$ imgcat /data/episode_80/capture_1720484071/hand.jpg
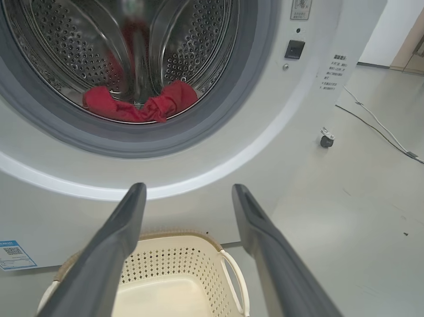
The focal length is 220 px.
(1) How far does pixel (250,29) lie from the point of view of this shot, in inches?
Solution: 9.9 inches.
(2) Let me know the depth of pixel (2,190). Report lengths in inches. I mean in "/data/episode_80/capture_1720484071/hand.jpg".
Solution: 10.1 inches.
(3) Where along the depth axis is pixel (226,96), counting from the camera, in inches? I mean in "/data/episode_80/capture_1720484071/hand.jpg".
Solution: 11.4 inches.
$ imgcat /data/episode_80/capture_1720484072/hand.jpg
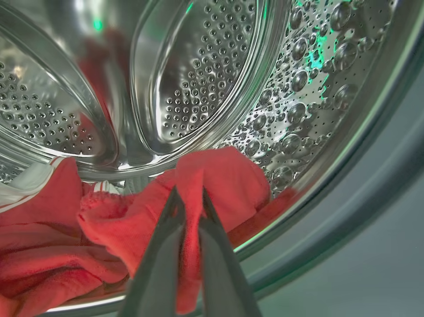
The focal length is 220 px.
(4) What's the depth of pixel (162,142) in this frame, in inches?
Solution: 15.0 inches.
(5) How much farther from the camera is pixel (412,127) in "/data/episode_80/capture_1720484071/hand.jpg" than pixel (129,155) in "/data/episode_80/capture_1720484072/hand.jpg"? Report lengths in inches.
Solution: 44.5 inches.
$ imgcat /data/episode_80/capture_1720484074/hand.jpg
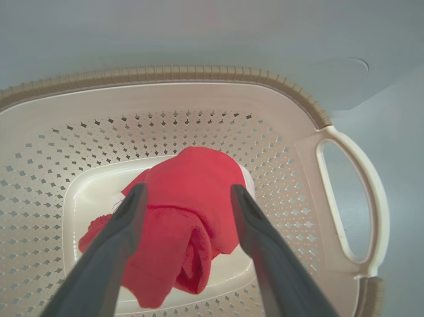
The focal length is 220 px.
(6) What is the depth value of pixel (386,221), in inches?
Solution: 4.7 inches.
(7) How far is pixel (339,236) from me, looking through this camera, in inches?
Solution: 5.6 inches.
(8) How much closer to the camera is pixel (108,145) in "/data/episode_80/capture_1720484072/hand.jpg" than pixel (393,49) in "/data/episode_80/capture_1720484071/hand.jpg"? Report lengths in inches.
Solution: 98.2 inches.
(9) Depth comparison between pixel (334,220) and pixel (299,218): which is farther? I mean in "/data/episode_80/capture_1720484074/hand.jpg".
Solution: Pixel (299,218).
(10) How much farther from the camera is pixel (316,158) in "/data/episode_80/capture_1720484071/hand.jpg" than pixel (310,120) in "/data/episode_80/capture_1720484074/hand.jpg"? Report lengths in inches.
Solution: 32.3 inches.
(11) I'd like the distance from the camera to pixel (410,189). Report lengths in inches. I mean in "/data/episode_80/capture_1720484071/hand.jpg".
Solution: 36.2 inches.
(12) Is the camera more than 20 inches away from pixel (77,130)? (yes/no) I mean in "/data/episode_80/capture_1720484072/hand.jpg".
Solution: No.
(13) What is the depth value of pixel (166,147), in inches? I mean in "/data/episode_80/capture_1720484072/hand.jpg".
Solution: 15.1 inches.
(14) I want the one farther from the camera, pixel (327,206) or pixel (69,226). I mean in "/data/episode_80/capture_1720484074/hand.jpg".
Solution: Pixel (69,226).
